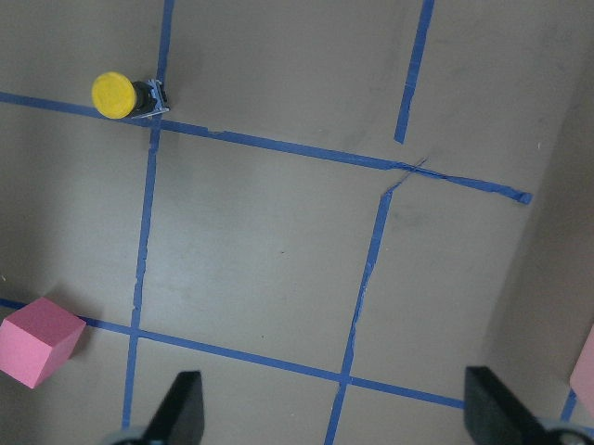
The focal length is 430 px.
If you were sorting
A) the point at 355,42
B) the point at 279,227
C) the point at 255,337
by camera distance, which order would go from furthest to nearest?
the point at 255,337, the point at 279,227, the point at 355,42

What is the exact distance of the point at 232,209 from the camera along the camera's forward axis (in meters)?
0.45

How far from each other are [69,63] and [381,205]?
1.149 ft

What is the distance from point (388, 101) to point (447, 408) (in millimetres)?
334

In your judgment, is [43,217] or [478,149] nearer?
[478,149]

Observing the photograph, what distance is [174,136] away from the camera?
0.44 meters

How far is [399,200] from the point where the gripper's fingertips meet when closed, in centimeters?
29.6

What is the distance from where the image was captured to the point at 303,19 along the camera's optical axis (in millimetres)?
405

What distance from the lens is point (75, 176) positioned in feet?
1.52

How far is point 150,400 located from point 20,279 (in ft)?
0.68

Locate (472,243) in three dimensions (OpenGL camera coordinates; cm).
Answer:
(17.5, -1.9, -43.1)

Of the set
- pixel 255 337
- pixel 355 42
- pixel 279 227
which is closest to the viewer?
pixel 355 42

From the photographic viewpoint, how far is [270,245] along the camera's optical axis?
455mm

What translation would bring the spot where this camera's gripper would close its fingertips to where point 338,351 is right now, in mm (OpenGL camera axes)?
(32, -82, -311)

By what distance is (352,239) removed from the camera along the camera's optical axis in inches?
17.47

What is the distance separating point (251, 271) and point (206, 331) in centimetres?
9.1

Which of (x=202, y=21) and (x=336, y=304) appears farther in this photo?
(x=336, y=304)

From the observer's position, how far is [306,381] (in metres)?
0.48

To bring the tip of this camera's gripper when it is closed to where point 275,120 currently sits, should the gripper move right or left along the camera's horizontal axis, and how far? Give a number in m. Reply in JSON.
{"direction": "left", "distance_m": 0.035}

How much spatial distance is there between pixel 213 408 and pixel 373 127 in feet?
1.20

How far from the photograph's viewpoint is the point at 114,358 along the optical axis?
0.51 meters

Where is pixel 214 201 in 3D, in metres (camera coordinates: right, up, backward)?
(-0.087, 0.024, -0.452)

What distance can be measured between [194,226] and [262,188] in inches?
3.36

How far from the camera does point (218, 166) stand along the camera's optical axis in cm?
44.4

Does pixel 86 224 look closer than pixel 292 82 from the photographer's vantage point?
No

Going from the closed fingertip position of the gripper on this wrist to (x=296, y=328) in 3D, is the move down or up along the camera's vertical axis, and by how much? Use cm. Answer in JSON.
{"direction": "down", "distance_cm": 5.7}

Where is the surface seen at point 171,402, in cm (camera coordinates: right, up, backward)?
(-3.6, -5.1, -12.3)
